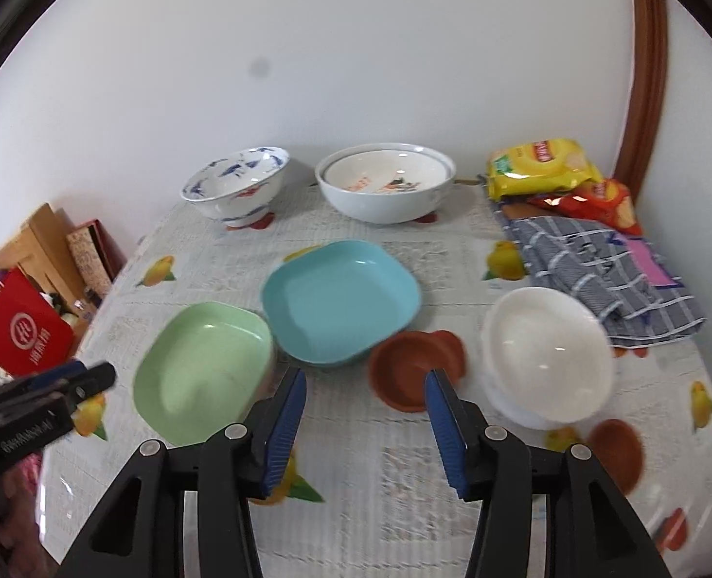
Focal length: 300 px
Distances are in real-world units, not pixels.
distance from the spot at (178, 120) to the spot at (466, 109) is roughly 528mm
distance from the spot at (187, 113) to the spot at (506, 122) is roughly 583mm
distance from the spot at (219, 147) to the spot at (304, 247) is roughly 303mm
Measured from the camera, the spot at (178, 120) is 433mm away.
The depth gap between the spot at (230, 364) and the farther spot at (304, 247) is 125mm.
